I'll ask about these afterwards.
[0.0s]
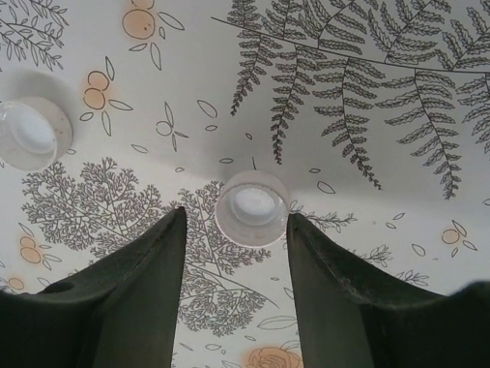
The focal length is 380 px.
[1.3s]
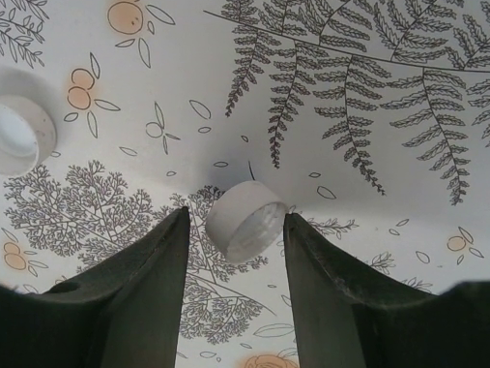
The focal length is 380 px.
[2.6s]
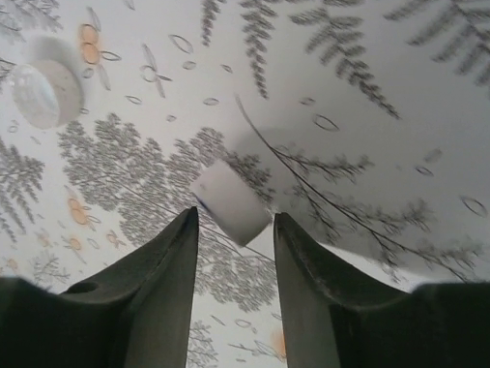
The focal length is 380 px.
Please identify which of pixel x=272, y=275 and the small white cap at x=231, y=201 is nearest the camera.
the small white cap at x=231, y=201
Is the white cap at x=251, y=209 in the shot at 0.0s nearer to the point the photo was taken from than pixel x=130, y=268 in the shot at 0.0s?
no
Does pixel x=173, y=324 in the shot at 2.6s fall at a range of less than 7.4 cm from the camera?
no
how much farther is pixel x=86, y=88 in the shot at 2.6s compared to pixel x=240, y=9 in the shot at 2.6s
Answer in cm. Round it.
5 cm
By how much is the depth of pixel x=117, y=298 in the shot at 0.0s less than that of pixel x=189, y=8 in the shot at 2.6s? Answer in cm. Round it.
6 cm
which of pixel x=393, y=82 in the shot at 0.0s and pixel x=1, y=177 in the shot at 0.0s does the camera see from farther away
pixel x=1, y=177 in the shot at 0.0s
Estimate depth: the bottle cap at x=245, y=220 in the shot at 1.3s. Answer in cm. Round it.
14 cm
